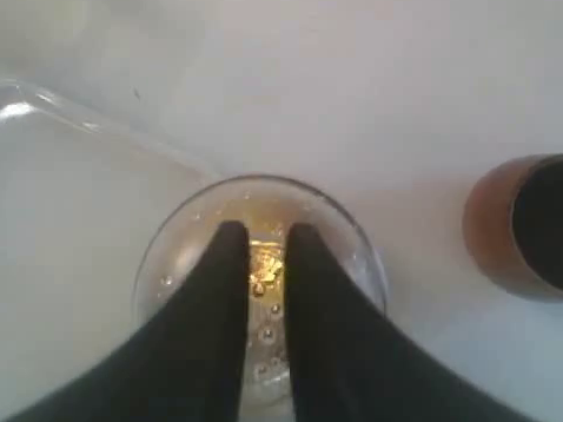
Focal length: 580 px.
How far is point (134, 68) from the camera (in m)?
0.387
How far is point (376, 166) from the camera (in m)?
0.364
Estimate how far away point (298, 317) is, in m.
0.099
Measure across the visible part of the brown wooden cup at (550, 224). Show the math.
Physical span ~ 6.9 cm
Endpoints: (550, 156), (550, 298)
Apparent span = 298 - 156 = 142 px
